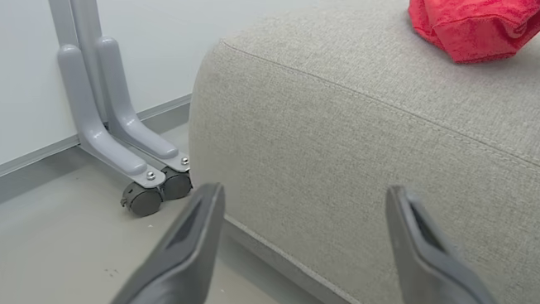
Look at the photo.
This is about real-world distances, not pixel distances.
Straight-line distance, the point at x=357, y=137 to the point at x=301, y=227? Tell me briefly.
=> I get 127 mm.
What's farther from the viewpoint: the point at x=357, y=137 or the point at x=535, y=273? Tell me briefly.
=> The point at x=357, y=137 is deeper.
Guess how far the point at x=301, y=227 is from the lens. Tell me briefly.
=> Depth: 435 mm.
From where this photo was taken, how far away is the point at x=348, y=258? Tell me briefly.
=> That's 404 mm.
In this picture, how far from the camera is the point at x=93, y=133? Tell me briefly.
=> Depth: 738 mm.
